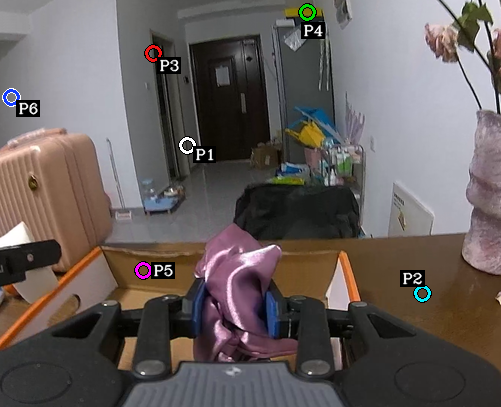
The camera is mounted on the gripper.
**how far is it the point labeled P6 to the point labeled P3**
Around 6.3 ft

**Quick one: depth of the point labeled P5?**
Around 1.2 ft

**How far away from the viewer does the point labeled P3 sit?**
Around 9.6 ft

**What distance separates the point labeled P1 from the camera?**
Around 13.3 ft

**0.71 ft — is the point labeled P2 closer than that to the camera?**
No

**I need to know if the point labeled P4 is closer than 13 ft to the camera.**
Yes

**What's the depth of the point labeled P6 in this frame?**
Around 7.7 ft

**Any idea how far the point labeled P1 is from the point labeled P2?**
Around 13.2 ft

